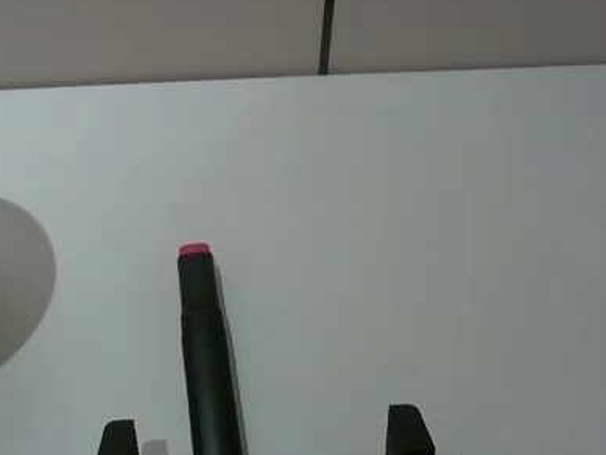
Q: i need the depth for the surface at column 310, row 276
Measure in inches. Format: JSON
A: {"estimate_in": 8.9}
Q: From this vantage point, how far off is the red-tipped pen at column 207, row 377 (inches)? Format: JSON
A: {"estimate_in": 7.3}
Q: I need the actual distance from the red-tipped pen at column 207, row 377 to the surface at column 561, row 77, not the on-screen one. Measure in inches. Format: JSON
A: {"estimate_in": 8.2}
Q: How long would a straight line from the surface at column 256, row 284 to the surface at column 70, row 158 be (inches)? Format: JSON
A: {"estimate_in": 4.0}
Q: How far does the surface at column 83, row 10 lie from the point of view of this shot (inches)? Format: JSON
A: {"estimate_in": 10.0}
